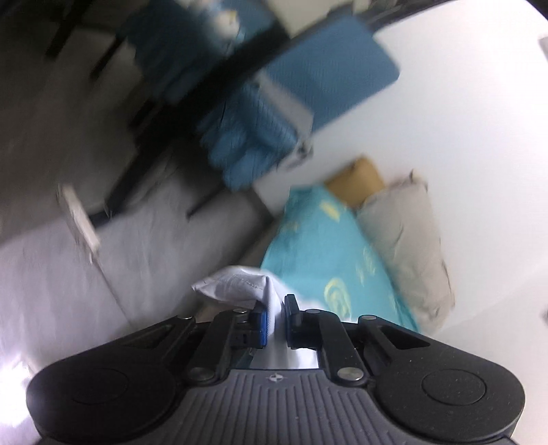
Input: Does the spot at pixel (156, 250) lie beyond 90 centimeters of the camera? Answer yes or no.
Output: No
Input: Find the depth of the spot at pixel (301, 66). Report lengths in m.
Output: 0.862
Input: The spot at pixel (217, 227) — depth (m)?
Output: 0.899
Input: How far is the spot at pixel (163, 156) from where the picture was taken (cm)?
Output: 48.1
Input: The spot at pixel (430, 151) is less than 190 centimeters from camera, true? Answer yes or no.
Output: Yes
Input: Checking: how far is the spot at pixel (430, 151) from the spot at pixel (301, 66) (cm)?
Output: 64.2
